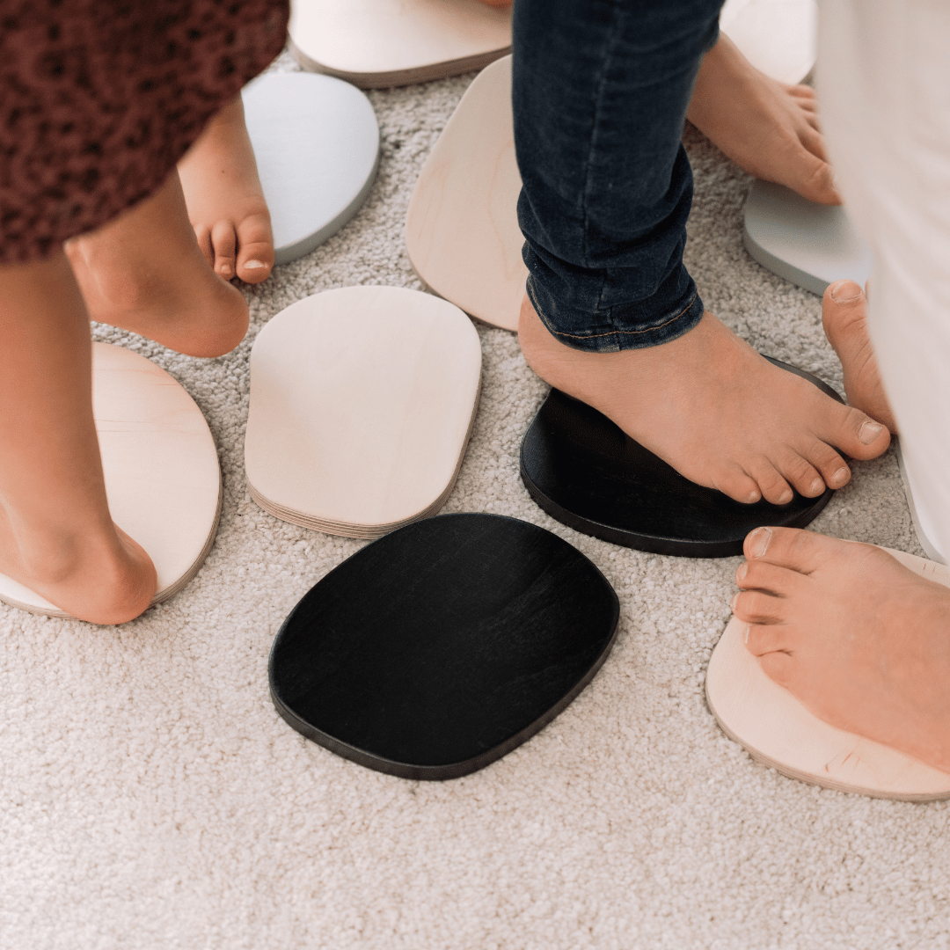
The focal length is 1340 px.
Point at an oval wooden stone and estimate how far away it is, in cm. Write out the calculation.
Position in the image: (442, 645)
Edge pixels: (274, 702), (610, 588)
Size in the image = sqrt((610 - 274)^2 + (702 - 588)^2) = 355 px
True size ≈ 18.8 cm
Distance = focal length * true size / size in the image = 1340 * 18.8 / 355 = 71.0 cm
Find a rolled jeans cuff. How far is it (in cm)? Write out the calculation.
Position in the image: (617, 320)
Edge pixels: (542, 320), (701, 318)
Size in the image = sqrt((701 - 542)^2 + (320 - 318)^2) = 159 px
True size ≈ 8.7 cm
Distance = focal length * true size / size in the image = 1340 * 8.7 / 159 = 73.3 cm
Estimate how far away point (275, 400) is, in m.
0.80
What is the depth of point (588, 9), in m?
0.55
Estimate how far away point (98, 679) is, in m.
0.72
